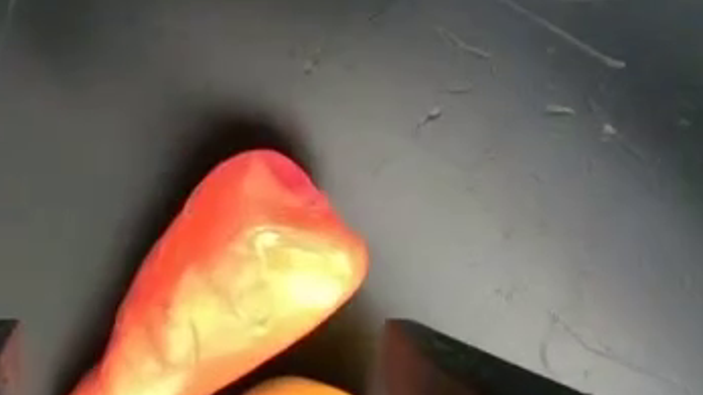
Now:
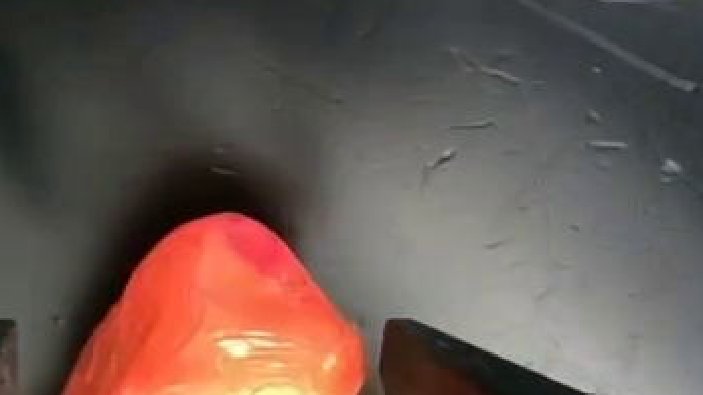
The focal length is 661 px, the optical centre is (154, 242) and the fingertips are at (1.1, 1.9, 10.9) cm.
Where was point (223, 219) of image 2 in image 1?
[260, 154]
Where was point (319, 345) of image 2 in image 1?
[333, 239]
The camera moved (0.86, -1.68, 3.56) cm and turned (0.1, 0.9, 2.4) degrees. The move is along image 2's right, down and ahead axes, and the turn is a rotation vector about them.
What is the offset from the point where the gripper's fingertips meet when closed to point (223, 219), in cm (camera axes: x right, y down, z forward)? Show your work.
Same point in image 1: (260, 154)
Lens distortion: small
With the camera's turn undone = (260, 154) rotated by (-0.1, -0.9, -2.4) degrees = (246, 151)
Shift in y = 151 - 219 = -68 px
Pixels from centre = 151 - 242 = -91 px
Depth = (focal length * move down - pixels from centre * move ahead) / shift = (661 * (-1.68) - (-91) * 3.56) / (-68) = (-1110.48 - (-323.96)) / (-68) = -786.52 / (-68) = 11.6 cm
Right of the camera = (x - centre x) * depth / focal length = (223 - 154) * 11.6 / 661 = 1.2 cm
Down from the camera = (y - centre y) * depth / focal length = (219 - 242) * 11.6 / 661 = -0.4 cm
From the fingertips = (right, down, depth) - fingertips = (1.2, -0.4, 11.6) - (1.1, 1.9, 10.9) = (0.1, -2.3, 0.7) cm
Between the fingers? no
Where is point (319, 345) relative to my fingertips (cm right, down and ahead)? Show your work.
Same point in image 1: (333, 239)
Lens distortion: small
With the camera's turn undone = (333, 239) rotated by (-0.1, -0.9, -2.4) degrees = (322, 233)
Shift in y = 233 - 345 = -112 px
Pixels from centre = 233 - 242 = -9 px
Depth = (focal length * move down - pixels from centre * move ahead) / shift = (661 * (-1.68) - (-9) * 3.56) / (-112) = (-1110.48 - (-32.04)) / (-112) = -1078.44 / (-112) = 9.6 cm
Right of the camera = (x - centre x) * depth / focal length = (319 - 154) * 9.6 / 661 = 2.4 cm
Down from the camera = (y - centre y) * depth / focal length = (345 - 242) * 9.6 / 661 = 1.5 cm
From the fingertips = (right, down, depth) - fingertips = (2.4, 1.5, 9.6) - (1.1, 1.9, 10.9) = (1.3, -0.4, -1.3) cm
Between the fingers? yes
